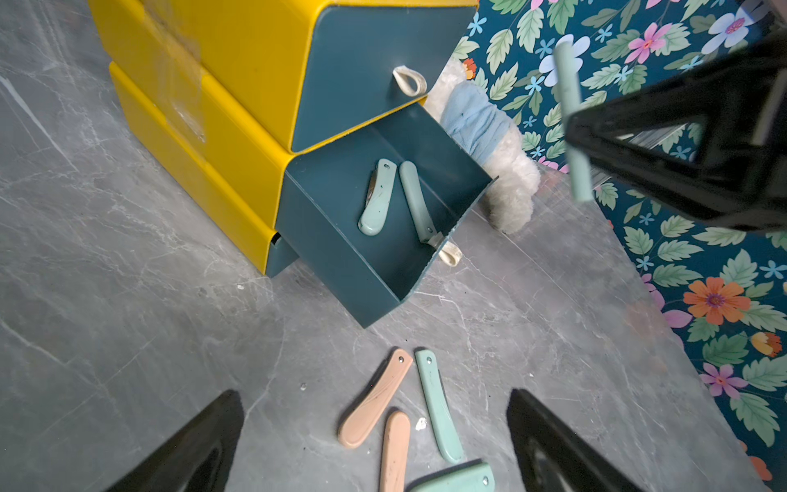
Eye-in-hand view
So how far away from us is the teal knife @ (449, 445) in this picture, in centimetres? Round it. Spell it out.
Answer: twenty-six centimetres
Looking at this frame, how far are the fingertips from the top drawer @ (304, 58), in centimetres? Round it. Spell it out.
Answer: thirteen centimetres
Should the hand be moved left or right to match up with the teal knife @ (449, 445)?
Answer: right
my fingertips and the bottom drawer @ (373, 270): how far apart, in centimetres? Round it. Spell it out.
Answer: eight centimetres
